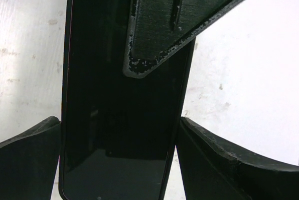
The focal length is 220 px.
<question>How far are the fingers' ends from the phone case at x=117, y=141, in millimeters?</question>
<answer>Around 15 millimeters to the phone case at x=117, y=141.</answer>
